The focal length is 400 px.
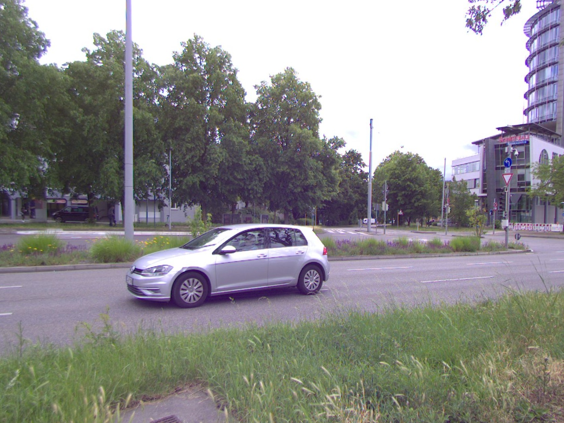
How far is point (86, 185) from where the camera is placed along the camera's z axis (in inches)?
1297

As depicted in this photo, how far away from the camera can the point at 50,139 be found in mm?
29094

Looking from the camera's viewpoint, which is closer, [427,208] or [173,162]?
[173,162]

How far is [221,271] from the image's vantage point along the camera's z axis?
7.26 m

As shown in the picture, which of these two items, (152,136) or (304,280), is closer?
(304,280)

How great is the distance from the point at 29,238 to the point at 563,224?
194ft

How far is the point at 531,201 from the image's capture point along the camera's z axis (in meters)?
66.5

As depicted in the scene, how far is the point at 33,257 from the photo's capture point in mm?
11857

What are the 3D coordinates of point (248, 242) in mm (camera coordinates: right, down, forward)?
(-646, 582, 7687)

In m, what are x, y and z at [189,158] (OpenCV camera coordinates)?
(-7.35, -4.04, 31.73)

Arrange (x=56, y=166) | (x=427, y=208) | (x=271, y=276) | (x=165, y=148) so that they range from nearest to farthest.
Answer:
(x=271, y=276) → (x=56, y=166) → (x=165, y=148) → (x=427, y=208)

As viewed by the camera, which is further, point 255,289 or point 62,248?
point 62,248

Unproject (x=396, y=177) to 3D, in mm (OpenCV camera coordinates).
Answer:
(17890, -5107, 62215)

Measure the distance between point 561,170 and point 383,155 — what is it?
107 ft

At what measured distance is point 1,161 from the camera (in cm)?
2508

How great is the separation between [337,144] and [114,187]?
1931cm

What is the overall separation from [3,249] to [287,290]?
32.4 ft

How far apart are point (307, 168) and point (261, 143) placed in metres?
4.40

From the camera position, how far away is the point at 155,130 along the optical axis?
30348 millimetres

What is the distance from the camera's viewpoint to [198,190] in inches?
1323

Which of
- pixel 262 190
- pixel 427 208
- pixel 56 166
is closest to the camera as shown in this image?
pixel 56 166

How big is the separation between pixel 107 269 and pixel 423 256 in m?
12.6

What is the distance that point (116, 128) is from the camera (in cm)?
3030
